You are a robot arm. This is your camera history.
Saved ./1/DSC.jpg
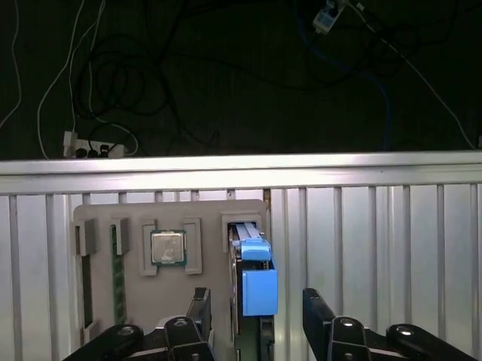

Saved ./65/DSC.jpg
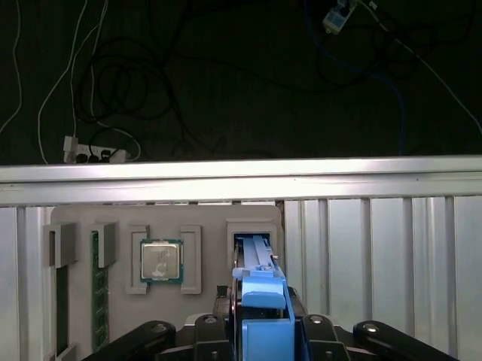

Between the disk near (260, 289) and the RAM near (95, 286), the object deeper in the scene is the RAM.
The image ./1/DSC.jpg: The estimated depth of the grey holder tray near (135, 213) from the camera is 0.322 metres.
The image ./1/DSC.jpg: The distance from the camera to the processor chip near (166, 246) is 0.312 metres.
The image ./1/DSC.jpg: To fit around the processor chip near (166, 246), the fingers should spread 0.037 metres.
